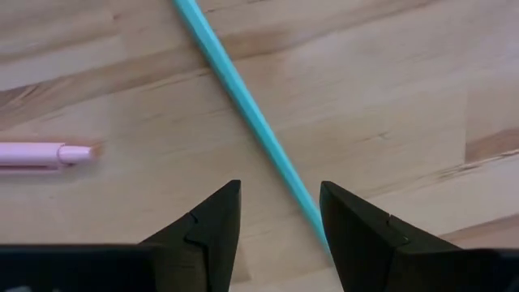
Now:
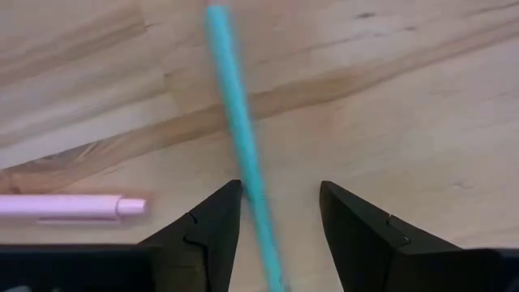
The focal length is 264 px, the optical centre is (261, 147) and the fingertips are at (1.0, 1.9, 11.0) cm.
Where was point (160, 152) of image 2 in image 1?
[108, 97]
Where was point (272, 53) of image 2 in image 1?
[220, 3]
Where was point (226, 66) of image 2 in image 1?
[189, 8]
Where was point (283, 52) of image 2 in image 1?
[230, 2]
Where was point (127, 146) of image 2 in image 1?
[72, 90]
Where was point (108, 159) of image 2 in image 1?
[49, 103]
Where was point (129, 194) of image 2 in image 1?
[72, 141]
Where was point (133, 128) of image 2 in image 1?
[78, 70]
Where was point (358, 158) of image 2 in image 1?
[294, 109]
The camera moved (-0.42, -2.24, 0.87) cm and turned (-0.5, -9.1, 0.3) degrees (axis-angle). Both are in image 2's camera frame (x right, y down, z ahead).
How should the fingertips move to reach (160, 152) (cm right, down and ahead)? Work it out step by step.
Match in image 1: (108, 97)
Lens distortion: small
Corrected for the turn = (108, 97) rotated by (0.5, 9.1, -0.3) degrees = (159, 99)
Disparity in y = 99 - 152 = -53 px
Pixels from centre = 99 - 147 = -48 px
Depth = (focal length · move down - pixels from centre · move ahead) / disparity = (264 · (-2.24) - (-48) · 0.87) / (-53) = (-591.36 - (-41.76)) / (-53) = -549.6 / (-53) = 10.4 cm
Right of the camera = (x - centre x) · depth / focal length = (160 - 261) · 10.4 / 264 = -4.0 cm
Down from the camera = (y - centre y) · depth / focal length = (152 - 147) · 10.4 / 264 = 0.2 cm
Offset = (right, down, depth) - fingertips = (-4.0, 0.2, 10.4) - (1.0, 1.9, 11.0) = (-5.0, -1.7, -0.6) cm
If I closed now, would that point be between the fingertips? no
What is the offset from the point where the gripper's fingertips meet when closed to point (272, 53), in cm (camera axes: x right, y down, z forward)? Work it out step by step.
Match in image 1: (220, 3)
Lens distortion: small
Corrected for the turn = (220, 3) rotated by (0.5, 9.1, -0.3) degrees = (261, 2)
Disparity in y = 2 - 53 = -51 px
Pixels from centre = 2 - 147 = -145 px
Depth = (focal length · move down - pixels from centre · move ahead) / disparity = (264 · (-2.24) - (-145) · 0.87) / (-51) = (-591.36 - (-126.15)) / (-51) = -465.21 / (-51) = 9.1 cm
Right of the camera = (x - centre x) · depth / focal length = (272 - 261) · 9.1 / 264 = 0.4 cm
Down from the camera = (y - centre y) · depth / focal length = (53 - 147) · 9.1 / 264 = -3.2 cm
Offset = (right, down, depth) - fingertips = (0.4, -3.2, 9.1) - (1.0, 1.9, 11.0) = (-0.6, -5.1, -1.9) cm
If I closed now, would that point be between the fingertips? no
